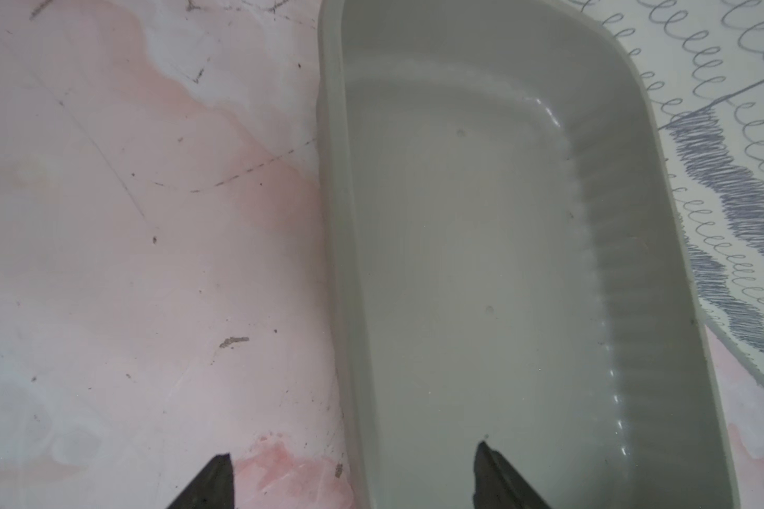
Input: Advance the TCP 20 cm along its approach direction: would it remain short of the shallow grey plastic storage box at (x=518, y=332)? Return a boolean.
Output: False
Input: From the jaws, how far left or right is the shallow grey plastic storage box at (x=518, y=332)?
Output: Something like 11.6 cm to the right.
